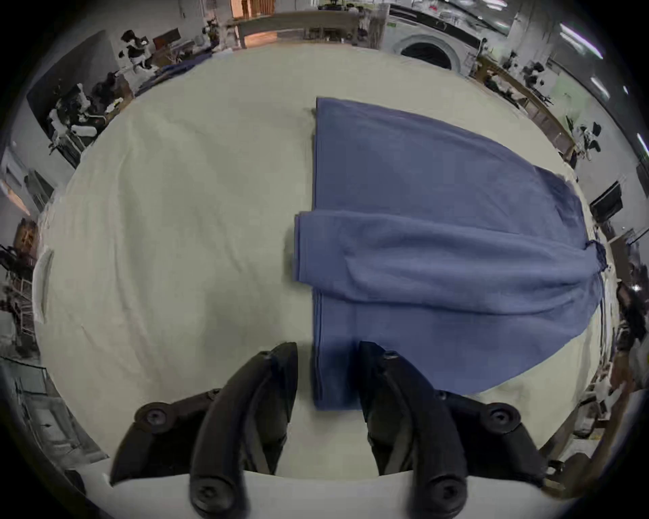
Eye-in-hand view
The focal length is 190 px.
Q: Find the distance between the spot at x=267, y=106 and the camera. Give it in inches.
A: 7.3 in
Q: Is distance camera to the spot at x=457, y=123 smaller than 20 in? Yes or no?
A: yes
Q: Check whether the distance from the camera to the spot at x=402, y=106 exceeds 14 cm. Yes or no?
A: yes
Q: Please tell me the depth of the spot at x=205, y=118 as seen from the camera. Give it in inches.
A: 7.2 in
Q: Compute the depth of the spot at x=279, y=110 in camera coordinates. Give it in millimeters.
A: 187 mm
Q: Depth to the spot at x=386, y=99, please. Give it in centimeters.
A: 19.9 cm
